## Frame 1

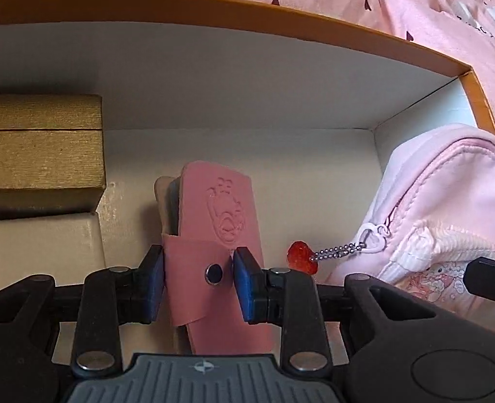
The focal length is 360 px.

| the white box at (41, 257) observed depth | 14.2 cm. |
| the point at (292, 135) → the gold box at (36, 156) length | 17.8 cm. |
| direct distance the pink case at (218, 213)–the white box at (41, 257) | 8.3 cm. |
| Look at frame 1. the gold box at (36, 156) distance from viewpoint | 12.5 cm. |
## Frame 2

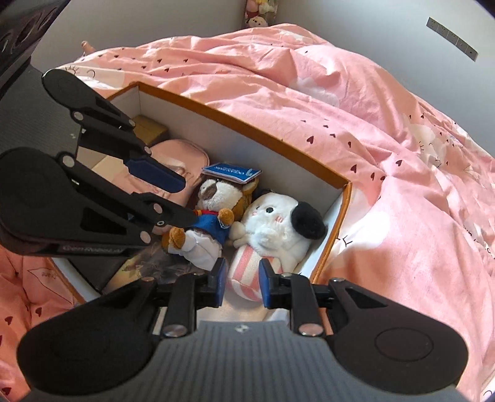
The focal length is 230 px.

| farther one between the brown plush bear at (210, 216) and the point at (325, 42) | The point at (325, 42). |
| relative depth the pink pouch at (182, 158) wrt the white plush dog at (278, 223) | 4.3 cm. |
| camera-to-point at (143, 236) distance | 10.6 cm. |
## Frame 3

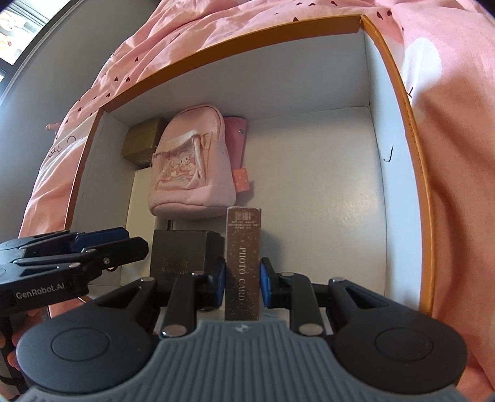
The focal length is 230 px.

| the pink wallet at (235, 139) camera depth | 23.8 cm. |
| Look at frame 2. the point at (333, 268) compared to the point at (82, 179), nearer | The point at (82, 179). |
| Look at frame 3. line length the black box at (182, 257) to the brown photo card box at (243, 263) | 9.8 cm. |
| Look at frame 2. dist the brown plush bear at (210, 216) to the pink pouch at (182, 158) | 8.1 cm. |
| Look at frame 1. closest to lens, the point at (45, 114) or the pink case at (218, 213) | The point at (45, 114). |
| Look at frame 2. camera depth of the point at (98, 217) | 8.6 cm. |
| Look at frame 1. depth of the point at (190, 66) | 15.0 cm. |
